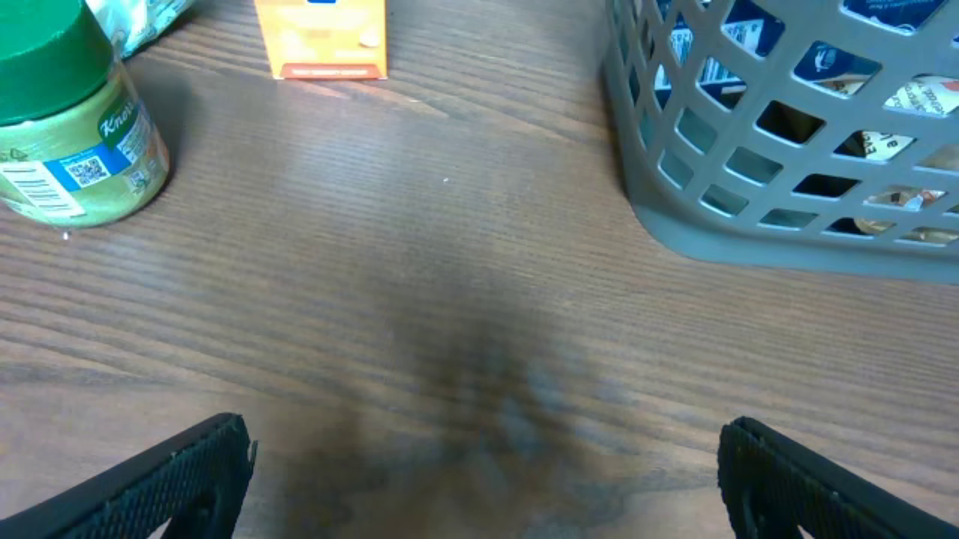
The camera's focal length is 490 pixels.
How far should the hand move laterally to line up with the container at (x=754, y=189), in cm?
Best guess: 12.2 cm to the right.
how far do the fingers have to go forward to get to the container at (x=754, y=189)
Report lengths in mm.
I'd say 140 mm.
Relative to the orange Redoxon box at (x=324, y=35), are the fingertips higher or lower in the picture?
In the picture, the fingertips appear lower than the orange Redoxon box at (x=324, y=35).
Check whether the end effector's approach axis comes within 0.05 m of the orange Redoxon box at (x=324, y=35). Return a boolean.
false
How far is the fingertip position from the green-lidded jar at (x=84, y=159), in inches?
Around 7.9 in to the green-lidded jar at (x=84, y=159).
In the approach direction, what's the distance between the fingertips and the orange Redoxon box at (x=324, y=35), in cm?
Estimated 22.9 cm.
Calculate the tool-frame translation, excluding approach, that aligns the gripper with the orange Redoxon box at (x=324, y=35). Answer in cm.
Shift 8.9 cm to the left and 7.1 cm up.
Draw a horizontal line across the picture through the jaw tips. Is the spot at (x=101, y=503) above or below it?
The spot at (x=101, y=503) appears below the jaw tips in the picture.
